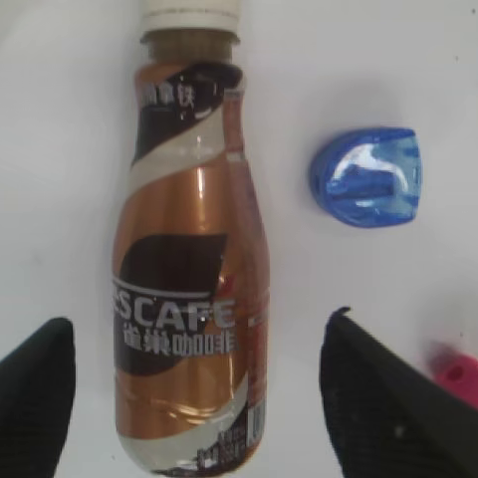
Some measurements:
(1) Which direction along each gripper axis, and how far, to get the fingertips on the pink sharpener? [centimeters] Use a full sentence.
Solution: I can touch the pink sharpener with my fingertips by moving 10.9 centimeters right, 5.8 centimeters down and 6.4 centimeters forward.
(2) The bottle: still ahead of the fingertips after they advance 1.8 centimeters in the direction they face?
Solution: yes
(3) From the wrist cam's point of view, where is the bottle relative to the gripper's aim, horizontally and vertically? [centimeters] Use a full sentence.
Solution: Relative to where the gripper currently aims, the bottle lies 0.2 centimeters left and 0.6 centimeters up.
